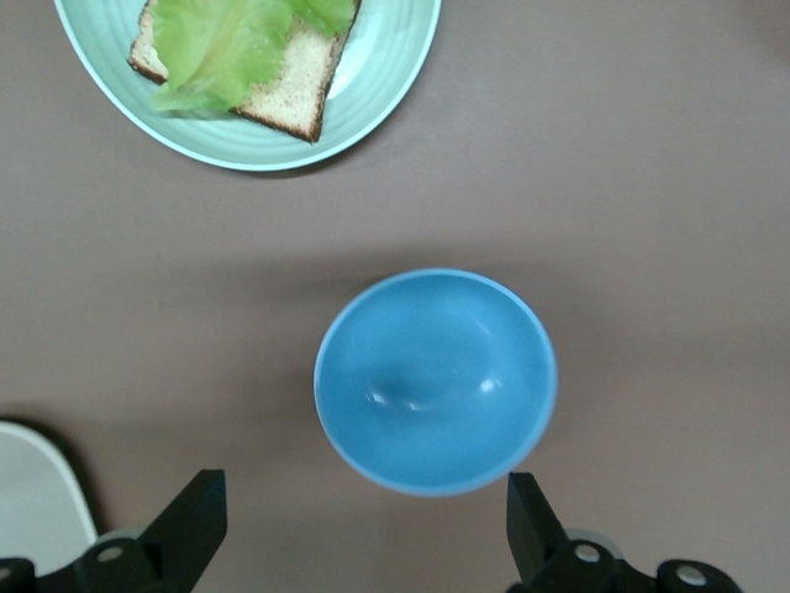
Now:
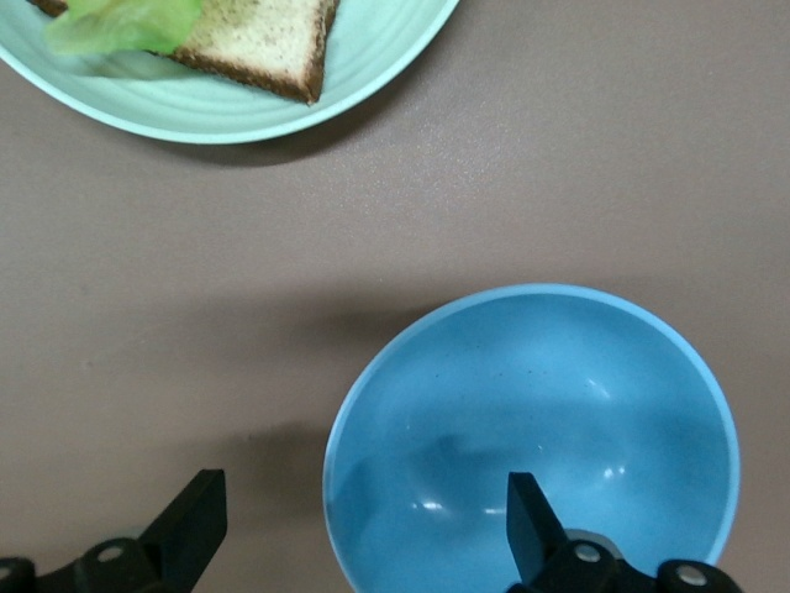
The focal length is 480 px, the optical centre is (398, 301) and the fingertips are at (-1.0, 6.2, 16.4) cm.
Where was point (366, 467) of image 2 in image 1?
[340, 373]
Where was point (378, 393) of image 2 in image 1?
[349, 329]
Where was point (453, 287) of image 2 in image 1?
[400, 263]
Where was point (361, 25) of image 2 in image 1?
[346, 91]
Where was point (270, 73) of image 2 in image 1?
[288, 125]
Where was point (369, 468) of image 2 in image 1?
[342, 374]
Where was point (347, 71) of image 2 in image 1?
[337, 121]
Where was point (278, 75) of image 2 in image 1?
[293, 127]
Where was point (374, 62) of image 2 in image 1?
[355, 118]
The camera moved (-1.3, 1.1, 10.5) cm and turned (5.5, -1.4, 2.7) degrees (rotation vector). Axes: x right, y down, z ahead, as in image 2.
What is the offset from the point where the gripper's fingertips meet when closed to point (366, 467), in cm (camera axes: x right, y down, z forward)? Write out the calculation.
Match in image 1: (340, 373)
Lens distortion: small
Corrected for the turn = (340, 373) rotated by (-5.5, 1.4, -2.7) degrees = (355, 423)
Disparity in y = 423 - 467 = -44 px
Pixels from centre = 423 - 301 = 122 px
Depth = (focal length × move down - pixels from centre × move ahead) / disparity = (480 × 1.1 - 122 × 10.5) / (-44) = (528 - 1281) / (-44) = -753 / (-44) = 17.1 cm
Right of the camera = (x - centre x) × depth / focal length = (366 - 398) × 17.1 / 480 = -1.1 cm
Down from the camera = (y - centre y) × depth / focal length = (467 - 301) × 17.1 / 480 = 5.9 cm
Offset = (right, down, depth) - fingertips = (-1.1, 5.9, 17.1) - (-1.0, 6.2, 16.4) = (-0.1, -0.3, 0.7) cm
Between the fingers? maybe
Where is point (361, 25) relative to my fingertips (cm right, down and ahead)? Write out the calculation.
Match in image 1: (346, 91)
Lens distortion: small
Corrected for the turn = (346, 91) rotated by (-5.5, 1.4, -2.7) degrees = (351, 147)
Disparity in y = 147 - 25 = 122 px
Pixels from centre = 147 - 301 = -154 px
Depth = (focal length × move down - pixels from centre × move ahead) / disparity = (480 × 1.1 - (-154) × 10.5) / 122 = (528 - (-1617)) / 122 = 2145 / 122 = 17.6 cm
Right of the camera = (x - centre x) × depth / focal length = (361 - 398) × 17.6 / 480 = -1.4 cm
Down from the camera = (y - centre y) × depth / focal length = (25 - 301) × 17.6 / 480 = -10.1 cm
Offset = (right, down, depth) - fingertips = (-1.4, -10.1, 17.6) - (-1.0, 6.2, 16.4) = (-0.4, -16.3, 1.2) cm
Between the fingers? no
